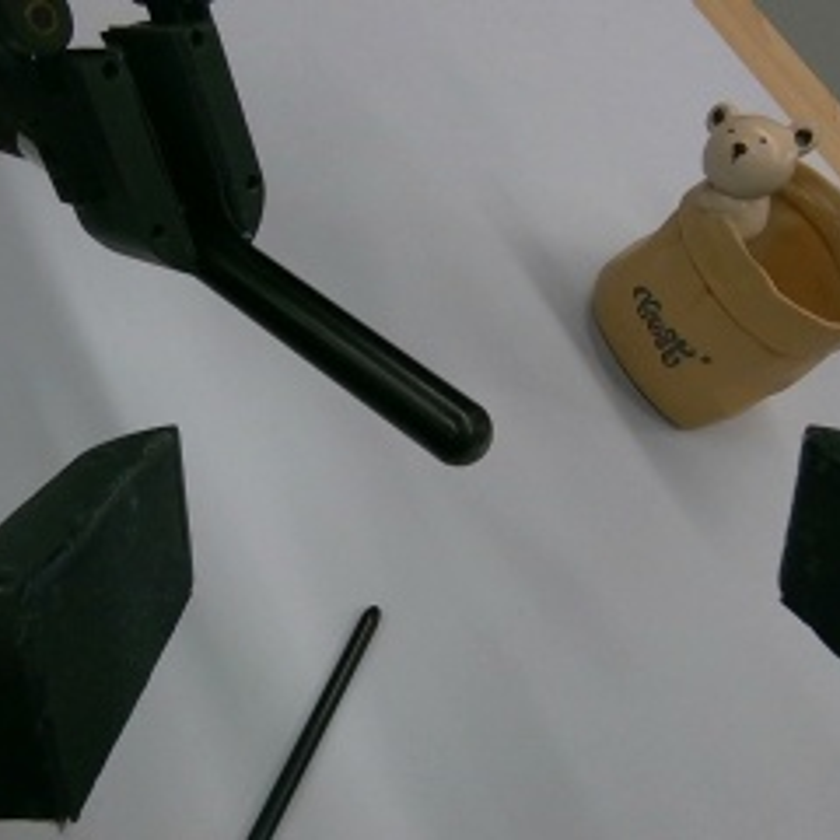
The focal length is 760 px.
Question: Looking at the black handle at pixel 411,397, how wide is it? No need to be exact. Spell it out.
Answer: One centimetre

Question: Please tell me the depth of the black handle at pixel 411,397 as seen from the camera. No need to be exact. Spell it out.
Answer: Thirteen centimetres

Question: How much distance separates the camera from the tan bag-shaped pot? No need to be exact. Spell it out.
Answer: Twenty-five centimetres

